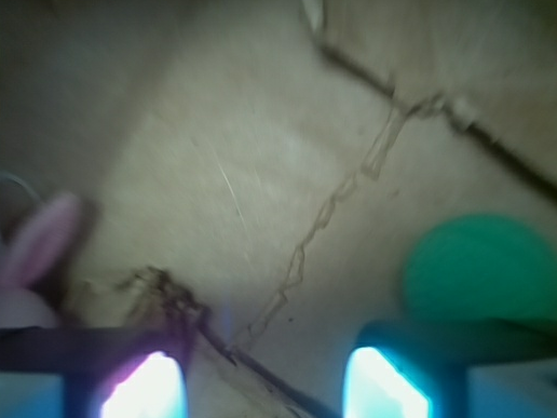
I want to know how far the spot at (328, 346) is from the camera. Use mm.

approx. 115 millimetres

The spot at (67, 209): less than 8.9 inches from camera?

yes

